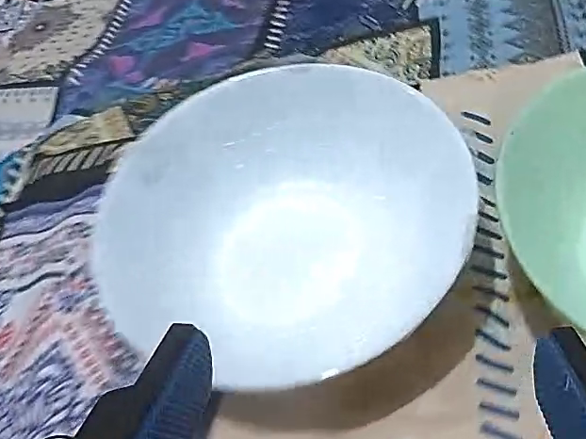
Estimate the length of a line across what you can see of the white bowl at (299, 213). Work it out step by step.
Physical size ≈ 14.2 cm
Edge pixels: (110, 314), (461, 138)
Apparent size = √((461 − 110)² + (314 − 138)²) = 393 px
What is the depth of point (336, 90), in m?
0.25
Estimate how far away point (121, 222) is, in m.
0.22
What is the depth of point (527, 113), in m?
0.22
